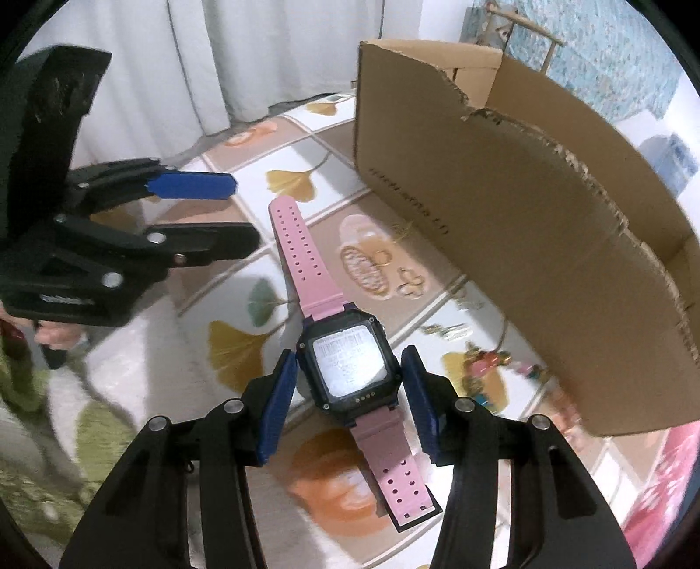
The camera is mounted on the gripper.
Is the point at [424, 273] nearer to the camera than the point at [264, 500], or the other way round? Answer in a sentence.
Between the point at [264, 500] and the point at [424, 273], the one that comes first in depth is the point at [264, 500].
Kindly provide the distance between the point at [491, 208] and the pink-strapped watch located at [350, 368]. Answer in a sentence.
Measured point to point, the point at [491, 208] and the pink-strapped watch located at [350, 368] are 0.094m apart.
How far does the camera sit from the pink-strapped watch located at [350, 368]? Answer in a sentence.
The image puts the pink-strapped watch located at [350, 368] at a depth of 0.109m.
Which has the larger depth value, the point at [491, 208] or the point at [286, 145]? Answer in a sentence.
Comparing the point at [491, 208] with the point at [286, 145], the object at greater depth is the point at [286, 145].
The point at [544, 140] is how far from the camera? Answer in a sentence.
The point at [544, 140] sits 0.063m from the camera.
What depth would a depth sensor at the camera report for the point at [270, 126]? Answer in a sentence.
The point at [270, 126] lies at roughly 0.229m from the camera.
